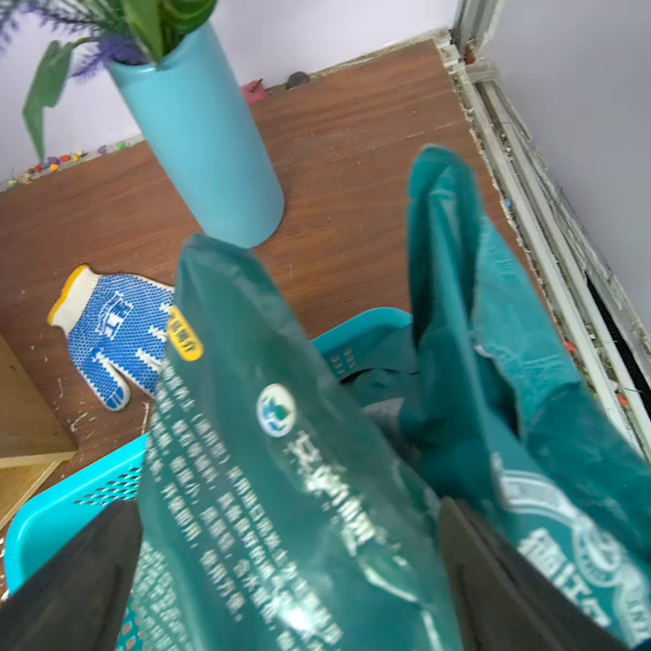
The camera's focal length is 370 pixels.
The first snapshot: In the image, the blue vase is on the left.
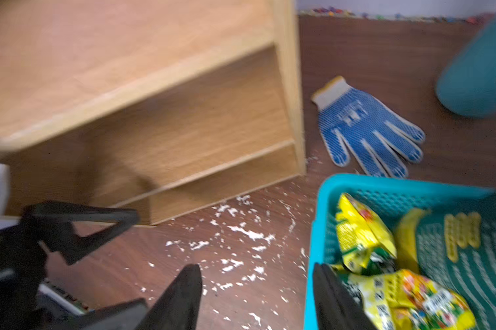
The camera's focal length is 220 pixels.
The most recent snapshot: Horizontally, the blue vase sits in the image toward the right.
